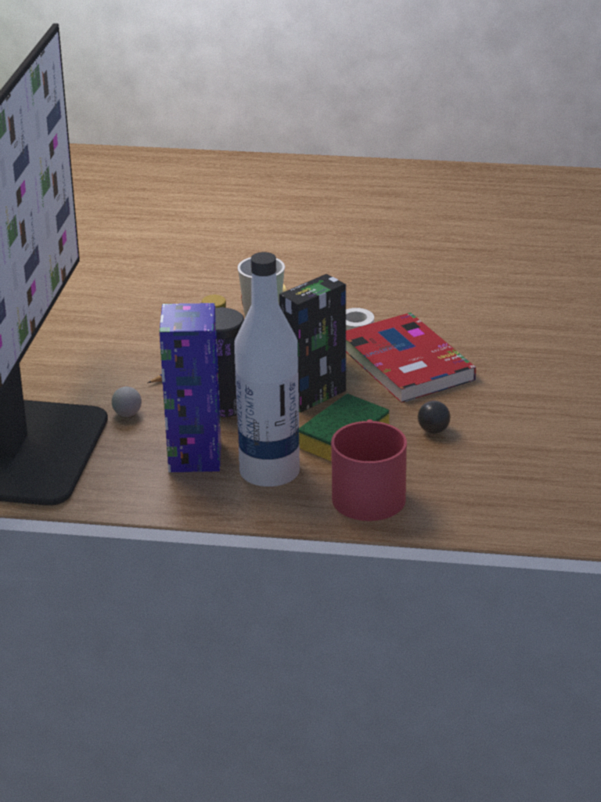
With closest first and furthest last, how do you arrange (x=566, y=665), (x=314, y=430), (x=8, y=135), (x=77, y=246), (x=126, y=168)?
(x=566, y=665) < (x=8, y=135) < (x=314, y=430) < (x=77, y=246) < (x=126, y=168)

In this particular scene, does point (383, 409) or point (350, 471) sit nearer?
point (350, 471)

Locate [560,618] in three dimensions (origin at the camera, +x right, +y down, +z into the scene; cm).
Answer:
(27.0, 22.6, 194.5)

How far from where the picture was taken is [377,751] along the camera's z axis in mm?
2081

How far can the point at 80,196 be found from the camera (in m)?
3.031

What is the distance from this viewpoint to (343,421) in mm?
2396

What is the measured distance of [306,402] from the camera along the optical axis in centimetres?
247.1

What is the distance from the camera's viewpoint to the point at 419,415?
241.2 cm

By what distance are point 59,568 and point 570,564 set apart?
1.781ft

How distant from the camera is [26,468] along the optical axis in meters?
2.354

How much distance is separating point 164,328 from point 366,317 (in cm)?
47.4

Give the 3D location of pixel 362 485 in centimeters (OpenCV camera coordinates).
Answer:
(7.4, 10.2, 223.9)

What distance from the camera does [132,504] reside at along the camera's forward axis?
230.2 cm

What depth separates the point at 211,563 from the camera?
6.471 ft

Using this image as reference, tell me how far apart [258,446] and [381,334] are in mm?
373

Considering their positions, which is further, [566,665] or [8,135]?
[8,135]

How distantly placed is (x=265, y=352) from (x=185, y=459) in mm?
204
